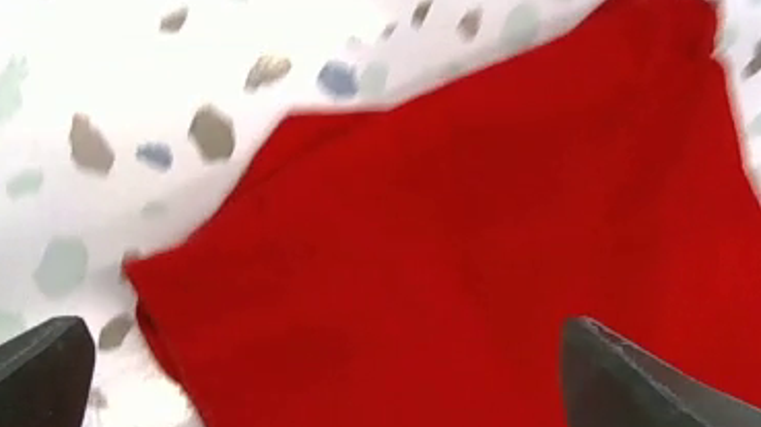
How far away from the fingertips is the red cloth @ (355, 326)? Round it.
around 13 cm
